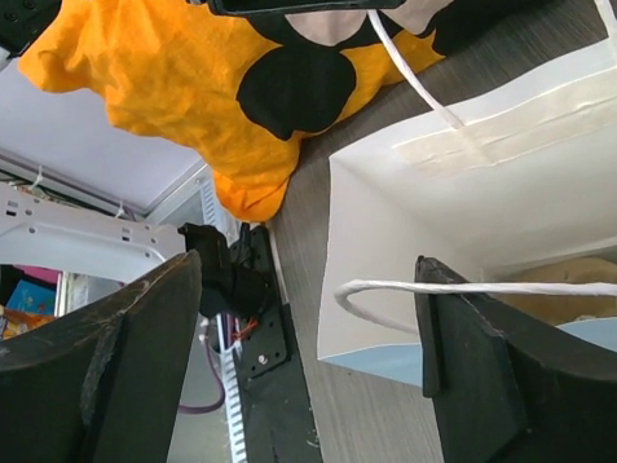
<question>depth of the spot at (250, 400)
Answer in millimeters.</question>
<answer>It's 620 mm away.</answer>
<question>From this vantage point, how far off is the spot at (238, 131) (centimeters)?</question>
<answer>About 61.6 cm from the camera.</answer>
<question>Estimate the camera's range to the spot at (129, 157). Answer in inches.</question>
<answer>Roughly 33.0 in from the viewpoint.</answer>
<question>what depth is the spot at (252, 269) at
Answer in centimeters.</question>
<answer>68.6 cm, roughly.</answer>
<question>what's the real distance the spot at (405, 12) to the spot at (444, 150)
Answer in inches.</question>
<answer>About 11.6 in, straight-line.</answer>
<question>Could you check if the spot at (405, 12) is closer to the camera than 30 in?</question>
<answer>Yep.</answer>
